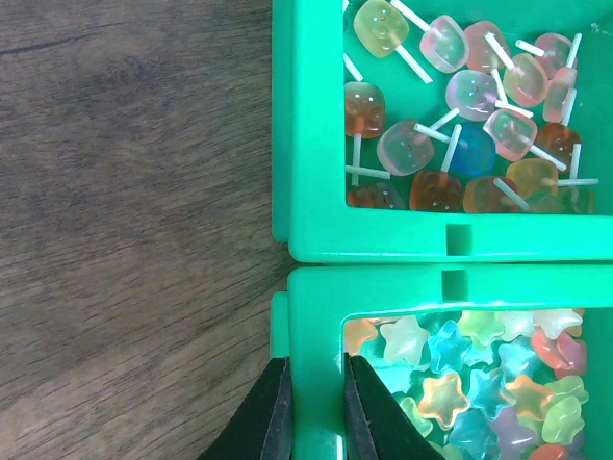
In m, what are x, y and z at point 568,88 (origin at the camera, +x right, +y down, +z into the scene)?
(0.123, -0.066, 0.186)

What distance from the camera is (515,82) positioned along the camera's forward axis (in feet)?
0.591

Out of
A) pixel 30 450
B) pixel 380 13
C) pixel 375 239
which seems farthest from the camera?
pixel 380 13

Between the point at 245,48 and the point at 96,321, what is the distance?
0.374ft

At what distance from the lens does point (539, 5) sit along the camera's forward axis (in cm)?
17.0

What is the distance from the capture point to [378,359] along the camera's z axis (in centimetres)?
15.4

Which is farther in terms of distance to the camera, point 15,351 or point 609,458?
point 609,458

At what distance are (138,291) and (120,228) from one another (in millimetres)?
23

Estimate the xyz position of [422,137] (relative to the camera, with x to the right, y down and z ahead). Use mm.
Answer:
(47, -38, 166)

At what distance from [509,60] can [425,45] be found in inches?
1.60

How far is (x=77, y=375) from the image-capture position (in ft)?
0.442

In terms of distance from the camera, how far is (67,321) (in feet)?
0.445

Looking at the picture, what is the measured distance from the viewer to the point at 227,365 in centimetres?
14.7

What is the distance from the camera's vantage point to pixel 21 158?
0.448 ft

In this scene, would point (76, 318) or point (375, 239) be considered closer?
point (375, 239)

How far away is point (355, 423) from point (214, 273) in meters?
0.096

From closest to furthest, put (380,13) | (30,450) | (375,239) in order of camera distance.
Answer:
(375,239), (30,450), (380,13)

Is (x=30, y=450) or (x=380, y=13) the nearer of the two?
(x=30, y=450)

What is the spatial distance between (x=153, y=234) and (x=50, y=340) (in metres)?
0.047

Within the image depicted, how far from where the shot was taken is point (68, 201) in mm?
139

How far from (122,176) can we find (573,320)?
19.2cm

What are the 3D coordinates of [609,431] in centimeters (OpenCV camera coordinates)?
(12.8, 8.5, 16.7)

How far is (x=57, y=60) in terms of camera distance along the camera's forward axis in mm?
142
